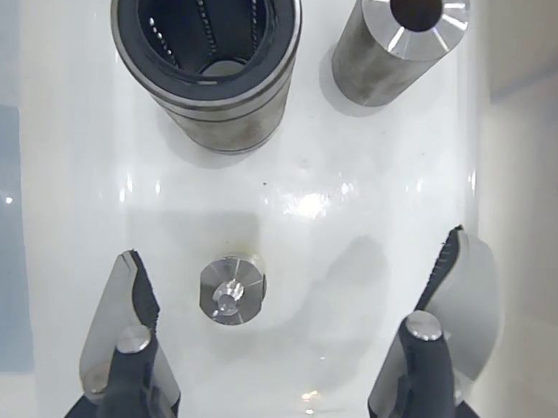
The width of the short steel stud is 2.4 cm.
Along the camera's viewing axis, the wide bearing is 13.1 cm out.
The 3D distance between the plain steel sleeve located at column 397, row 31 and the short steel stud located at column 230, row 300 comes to 10.7 cm.
